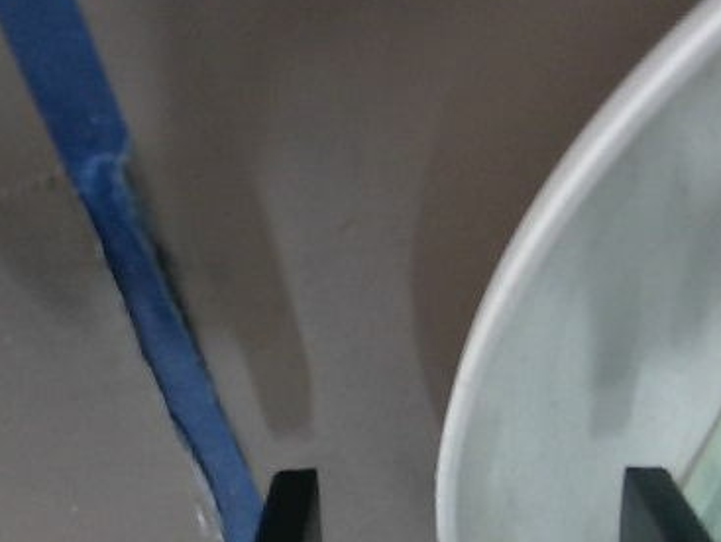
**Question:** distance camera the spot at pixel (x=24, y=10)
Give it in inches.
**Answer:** 4.5 inches

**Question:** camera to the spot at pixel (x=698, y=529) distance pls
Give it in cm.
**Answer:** 12.4 centimetres

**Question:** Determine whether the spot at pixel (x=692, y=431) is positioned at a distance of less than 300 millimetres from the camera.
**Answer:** yes

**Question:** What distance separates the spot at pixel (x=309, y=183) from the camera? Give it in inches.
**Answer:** 5.3 inches

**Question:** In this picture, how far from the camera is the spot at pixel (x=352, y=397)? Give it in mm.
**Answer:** 159 millimetres

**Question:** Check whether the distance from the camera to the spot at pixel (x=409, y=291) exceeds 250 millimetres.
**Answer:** no

